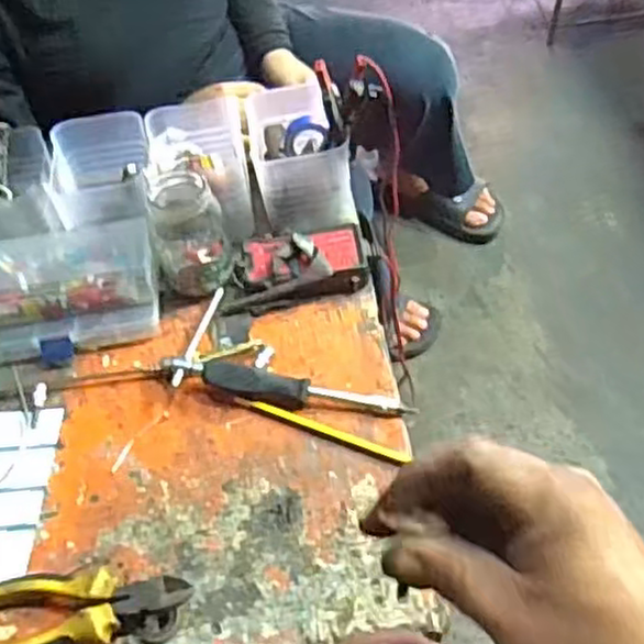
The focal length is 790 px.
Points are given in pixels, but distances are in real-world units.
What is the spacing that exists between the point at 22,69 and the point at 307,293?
1.336ft

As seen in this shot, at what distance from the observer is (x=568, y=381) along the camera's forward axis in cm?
114.4

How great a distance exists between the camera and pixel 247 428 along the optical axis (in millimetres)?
618

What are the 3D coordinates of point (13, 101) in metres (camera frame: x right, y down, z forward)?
(-0.322, -0.230, 0.809)

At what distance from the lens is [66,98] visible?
2.762ft

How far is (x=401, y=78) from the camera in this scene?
103.0cm

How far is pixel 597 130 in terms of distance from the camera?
1602 mm

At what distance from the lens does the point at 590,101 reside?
1.651 meters

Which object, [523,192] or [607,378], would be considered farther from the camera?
[523,192]

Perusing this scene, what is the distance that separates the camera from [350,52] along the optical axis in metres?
1.024

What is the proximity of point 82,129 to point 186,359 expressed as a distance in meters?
0.266

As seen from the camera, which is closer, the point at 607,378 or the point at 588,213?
the point at 607,378

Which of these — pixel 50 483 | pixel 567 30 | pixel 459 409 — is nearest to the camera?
pixel 50 483

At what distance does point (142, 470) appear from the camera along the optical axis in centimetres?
60.2

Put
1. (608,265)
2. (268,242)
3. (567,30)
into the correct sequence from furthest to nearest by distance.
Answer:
(567,30) → (608,265) → (268,242)

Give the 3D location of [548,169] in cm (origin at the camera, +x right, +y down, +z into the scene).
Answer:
(43.8, -29.5, 152.8)

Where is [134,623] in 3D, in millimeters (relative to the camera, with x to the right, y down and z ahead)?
(-122, 196, 529)

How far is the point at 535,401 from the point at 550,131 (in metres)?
0.697

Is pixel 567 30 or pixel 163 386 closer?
pixel 163 386

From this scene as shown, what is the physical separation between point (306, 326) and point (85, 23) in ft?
1.425

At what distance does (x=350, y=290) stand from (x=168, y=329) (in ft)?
0.526

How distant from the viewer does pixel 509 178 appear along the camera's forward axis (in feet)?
4.903

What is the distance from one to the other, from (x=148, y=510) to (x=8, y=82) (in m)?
0.483
